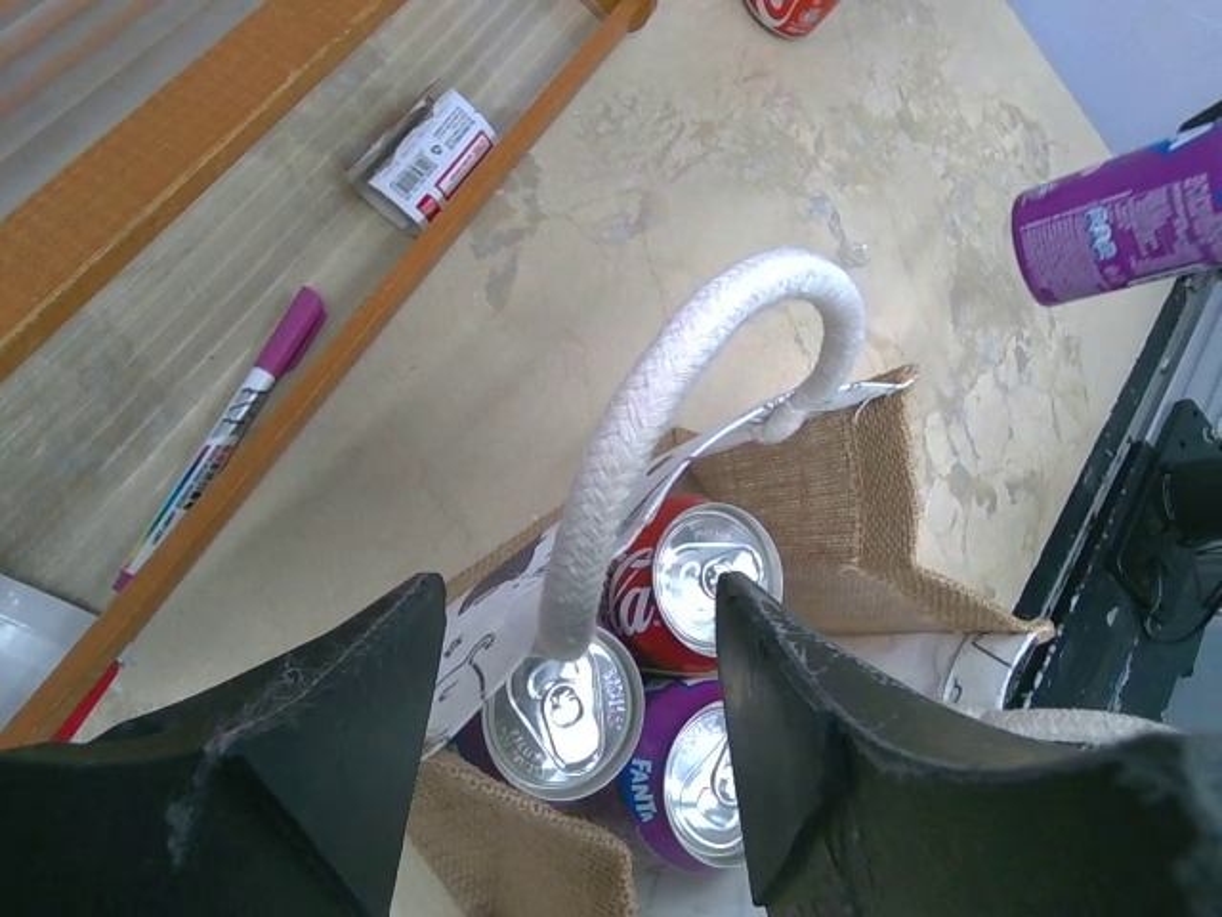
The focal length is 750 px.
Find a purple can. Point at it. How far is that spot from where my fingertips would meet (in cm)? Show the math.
Where the fingertips would meet: pixel (579, 590), depth ≈ 14.8 cm
Purple can: pixel (1131, 220), depth ≈ 34.8 cm
Ahead = object depth - fingertip depth = 34.8 - 14.8 = 20.0 cm
Right of the fingertips ≈ 25.0 cm
Down from the fingertips ≈ -14.1 cm
Distance = sqrt(ahead^2 + right^2 + down^2) = sqrt(20.0^2 + 25.0^2 + (-14.1)^2) = 35.0 cm
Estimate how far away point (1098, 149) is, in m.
0.661
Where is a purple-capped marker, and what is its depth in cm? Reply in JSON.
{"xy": [302, 319], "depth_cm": 31.5}
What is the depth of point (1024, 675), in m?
0.486
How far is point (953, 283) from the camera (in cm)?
53.2
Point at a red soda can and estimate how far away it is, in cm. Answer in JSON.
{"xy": [659, 600], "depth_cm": 25.1}
